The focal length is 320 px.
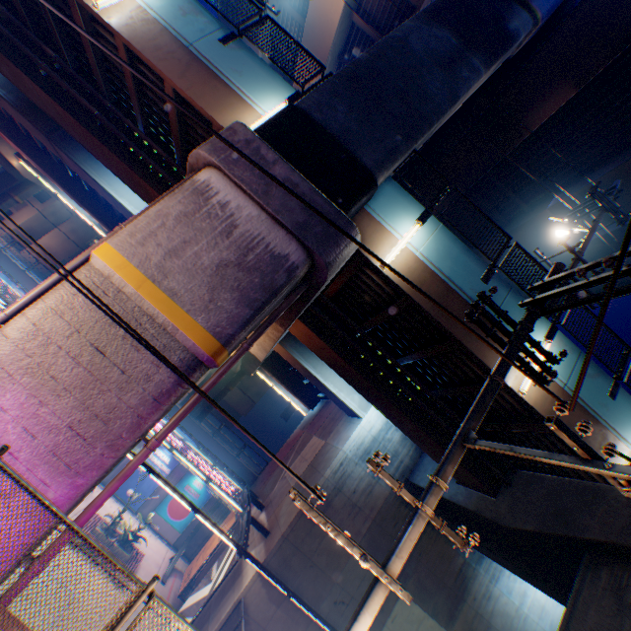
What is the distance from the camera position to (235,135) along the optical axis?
7.38m

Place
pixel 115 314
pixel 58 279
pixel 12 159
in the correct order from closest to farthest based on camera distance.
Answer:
1. pixel 115 314
2. pixel 58 279
3. pixel 12 159

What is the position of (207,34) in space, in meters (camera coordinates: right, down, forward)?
(-3.04, -7.92, 8.88)

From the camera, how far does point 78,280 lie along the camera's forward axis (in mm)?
3770

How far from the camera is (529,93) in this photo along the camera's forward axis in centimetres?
1566

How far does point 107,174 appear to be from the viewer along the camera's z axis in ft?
53.3

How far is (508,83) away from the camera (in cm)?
1612

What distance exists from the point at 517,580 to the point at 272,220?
2134cm

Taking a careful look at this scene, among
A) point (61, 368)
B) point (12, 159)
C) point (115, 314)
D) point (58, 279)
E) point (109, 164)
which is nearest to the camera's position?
point (115, 314)

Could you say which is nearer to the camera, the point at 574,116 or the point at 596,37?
the point at 596,37

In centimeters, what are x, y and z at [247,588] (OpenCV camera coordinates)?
(-286, 1154, 1336)

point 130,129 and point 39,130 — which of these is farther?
point 39,130

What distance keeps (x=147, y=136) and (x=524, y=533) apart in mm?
18277

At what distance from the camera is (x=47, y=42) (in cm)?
1140

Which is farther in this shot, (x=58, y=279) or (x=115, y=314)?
(x=58, y=279)

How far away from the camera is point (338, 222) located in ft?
24.5

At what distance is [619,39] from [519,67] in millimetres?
3543

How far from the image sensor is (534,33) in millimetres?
13281

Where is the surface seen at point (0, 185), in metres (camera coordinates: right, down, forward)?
(-34.29, -14.11, 34.34)

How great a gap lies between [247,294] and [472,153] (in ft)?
64.0

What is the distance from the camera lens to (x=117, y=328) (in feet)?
19.4

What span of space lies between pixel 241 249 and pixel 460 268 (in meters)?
6.16

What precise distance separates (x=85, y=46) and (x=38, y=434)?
37.5 feet
